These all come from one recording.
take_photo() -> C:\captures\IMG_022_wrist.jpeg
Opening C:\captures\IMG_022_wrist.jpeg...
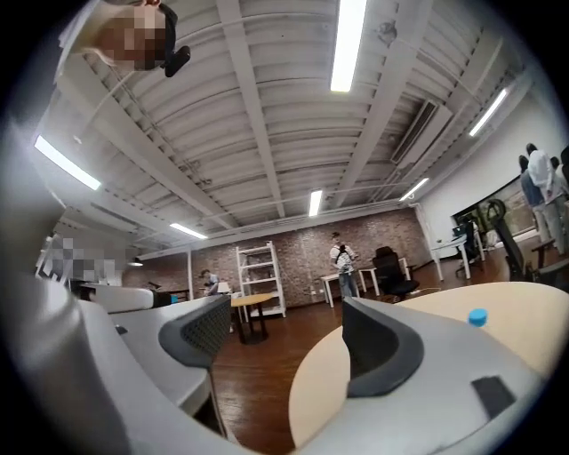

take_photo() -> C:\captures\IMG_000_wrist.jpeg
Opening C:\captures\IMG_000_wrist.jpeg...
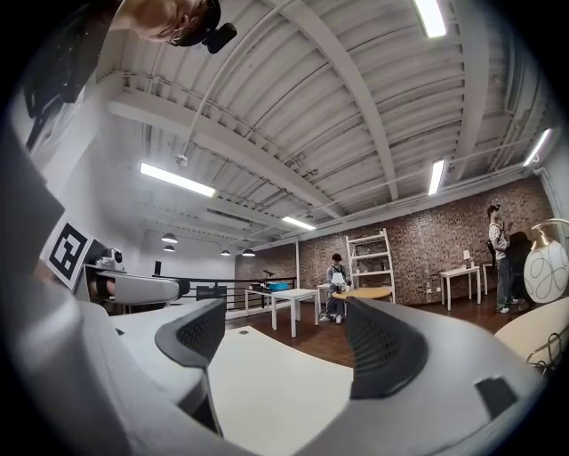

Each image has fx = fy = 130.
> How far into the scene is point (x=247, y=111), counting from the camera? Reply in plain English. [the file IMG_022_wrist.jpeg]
About 113 cm.
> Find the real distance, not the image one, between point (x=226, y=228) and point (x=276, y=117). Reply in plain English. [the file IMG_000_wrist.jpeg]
444 cm
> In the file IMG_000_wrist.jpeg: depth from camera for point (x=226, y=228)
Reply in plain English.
Close to 502 cm.
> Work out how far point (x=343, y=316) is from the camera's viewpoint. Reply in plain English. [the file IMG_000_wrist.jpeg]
Roughly 280 cm.
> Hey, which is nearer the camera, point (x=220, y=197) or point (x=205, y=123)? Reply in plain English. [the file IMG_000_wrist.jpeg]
Going with point (x=205, y=123).
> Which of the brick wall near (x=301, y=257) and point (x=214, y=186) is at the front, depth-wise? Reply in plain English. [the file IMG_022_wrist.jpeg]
Looks like point (x=214, y=186).
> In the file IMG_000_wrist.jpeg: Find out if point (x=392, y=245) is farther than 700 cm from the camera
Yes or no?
No.
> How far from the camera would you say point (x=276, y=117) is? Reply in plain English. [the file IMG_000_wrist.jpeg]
I'd say 146 cm.
